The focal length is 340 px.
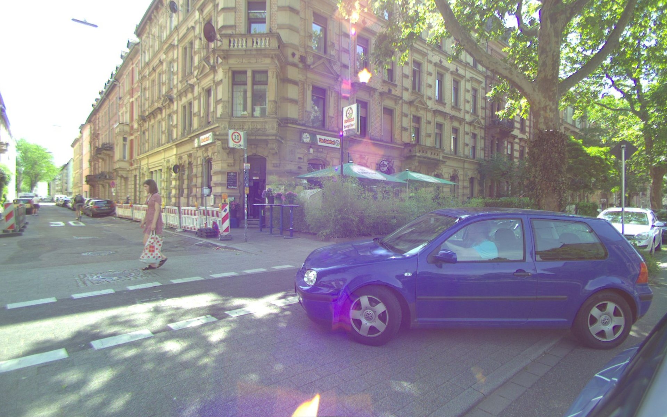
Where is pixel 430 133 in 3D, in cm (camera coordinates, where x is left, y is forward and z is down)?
(-744, 2534, -498)

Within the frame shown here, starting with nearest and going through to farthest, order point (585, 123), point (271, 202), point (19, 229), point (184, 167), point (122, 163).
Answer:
1. point (271, 202)
2. point (19, 229)
3. point (184, 167)
4. point (122, 163)
5. point (585, 123)

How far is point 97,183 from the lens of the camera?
163 feet

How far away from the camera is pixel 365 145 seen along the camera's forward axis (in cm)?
2114

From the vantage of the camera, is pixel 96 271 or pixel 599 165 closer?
pixel 96 271

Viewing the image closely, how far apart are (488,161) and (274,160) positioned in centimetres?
2069

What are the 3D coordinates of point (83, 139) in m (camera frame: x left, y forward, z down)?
(52.04, 72.98, -13.32)

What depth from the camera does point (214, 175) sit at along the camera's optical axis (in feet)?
59.9

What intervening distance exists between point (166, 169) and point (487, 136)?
27.1 m

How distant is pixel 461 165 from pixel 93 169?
58072 mm

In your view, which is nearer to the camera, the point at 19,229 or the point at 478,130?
the point at 19,229

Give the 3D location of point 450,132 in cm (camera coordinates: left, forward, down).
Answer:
(-959, 2732, -550)

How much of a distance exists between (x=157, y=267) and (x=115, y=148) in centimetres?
3614

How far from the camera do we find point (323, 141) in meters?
18.5

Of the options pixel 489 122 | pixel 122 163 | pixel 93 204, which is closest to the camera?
pixel 93 204

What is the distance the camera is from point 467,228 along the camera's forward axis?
3774 mm

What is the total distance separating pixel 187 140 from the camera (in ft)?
71.0

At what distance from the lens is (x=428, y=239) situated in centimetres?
446

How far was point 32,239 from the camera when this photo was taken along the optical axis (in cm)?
1267

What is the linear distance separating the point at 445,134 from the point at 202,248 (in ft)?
70.6

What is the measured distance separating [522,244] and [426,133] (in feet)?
74.2

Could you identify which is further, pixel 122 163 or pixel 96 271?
pixel 122 163

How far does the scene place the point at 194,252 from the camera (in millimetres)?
9788
